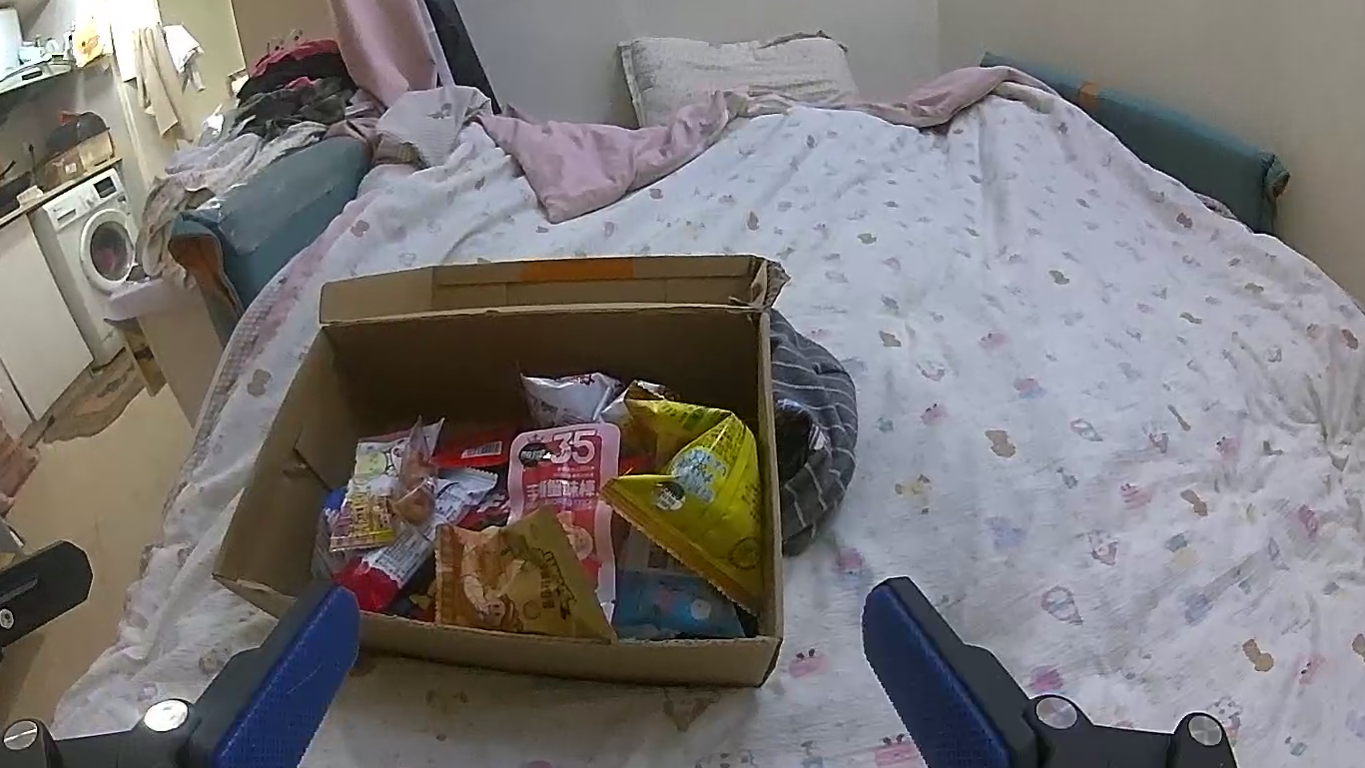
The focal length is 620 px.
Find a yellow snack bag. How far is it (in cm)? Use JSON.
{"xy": [698, 509], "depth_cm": 25.9}
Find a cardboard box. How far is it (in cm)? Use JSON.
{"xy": [421, 343], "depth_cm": 37.8}
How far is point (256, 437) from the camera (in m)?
0.493
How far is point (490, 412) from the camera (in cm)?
42.5
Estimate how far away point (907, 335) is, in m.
0.499
